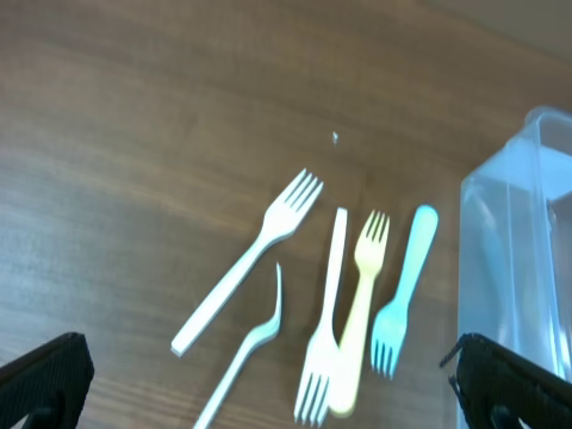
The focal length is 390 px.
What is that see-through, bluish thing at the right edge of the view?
It is a translucent plastic bin.
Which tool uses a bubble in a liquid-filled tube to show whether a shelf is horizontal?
A spirit level
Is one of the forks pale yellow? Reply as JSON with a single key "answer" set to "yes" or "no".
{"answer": "yes"}
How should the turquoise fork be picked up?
Grip it gently by the handle so the thin tines don't get bent or snapped.
does the bent white fork at (250,346) exceed 13 centimeters in distance from the camera
Return a boolean.
True
How much distance separates the camera from the spot at (411,116) in centimetres? Roughly is fine. Reply in plain English.
Estimated at 41 centimeters.
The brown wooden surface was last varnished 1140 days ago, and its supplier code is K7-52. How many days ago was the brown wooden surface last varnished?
It was last varnished 1140 days ago.
